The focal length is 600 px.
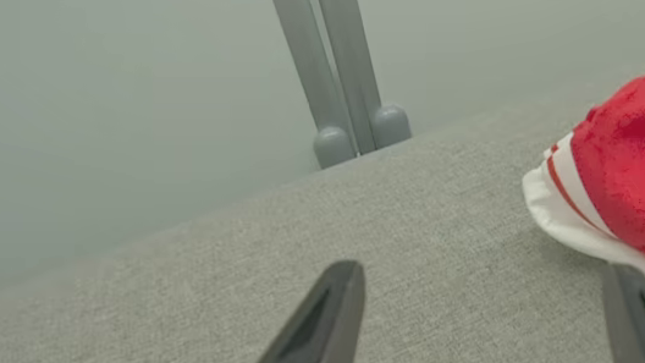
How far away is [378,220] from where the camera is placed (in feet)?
0.996

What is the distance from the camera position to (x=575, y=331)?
20.7 centimetres

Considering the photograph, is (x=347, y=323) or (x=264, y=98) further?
(x=264, y=98)

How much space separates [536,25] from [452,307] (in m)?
0.518

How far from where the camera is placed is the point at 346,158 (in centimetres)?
66.4

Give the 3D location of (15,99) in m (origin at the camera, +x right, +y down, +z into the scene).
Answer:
(-0.252, -0.066, 0.577)

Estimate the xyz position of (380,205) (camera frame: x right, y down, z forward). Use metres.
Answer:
(0.031, 0.013, 0.317)

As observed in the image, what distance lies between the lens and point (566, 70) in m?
0.699

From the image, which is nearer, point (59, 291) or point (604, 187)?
point (604, 187)

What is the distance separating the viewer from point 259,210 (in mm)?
355

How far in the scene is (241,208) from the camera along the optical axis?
37.5 cm

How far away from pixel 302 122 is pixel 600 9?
37.0 cm

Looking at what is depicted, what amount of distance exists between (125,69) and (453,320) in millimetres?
443

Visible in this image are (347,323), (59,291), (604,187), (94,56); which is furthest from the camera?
(94,56)

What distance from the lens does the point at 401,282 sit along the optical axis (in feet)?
0.844

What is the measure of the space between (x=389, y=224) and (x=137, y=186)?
39.9cm

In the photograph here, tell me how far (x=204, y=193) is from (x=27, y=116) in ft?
0.537

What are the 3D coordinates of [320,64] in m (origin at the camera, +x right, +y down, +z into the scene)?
(0.001, -0.117, 0.628)

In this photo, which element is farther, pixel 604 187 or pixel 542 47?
pixel 542 47

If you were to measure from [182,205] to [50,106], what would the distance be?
0.146 m

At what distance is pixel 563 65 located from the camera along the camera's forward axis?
0.694 metres

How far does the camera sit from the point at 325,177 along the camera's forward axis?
0.370 meters

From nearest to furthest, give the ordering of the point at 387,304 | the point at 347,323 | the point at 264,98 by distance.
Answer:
the point at 347,323, the point at 387,304, the point at 264,98
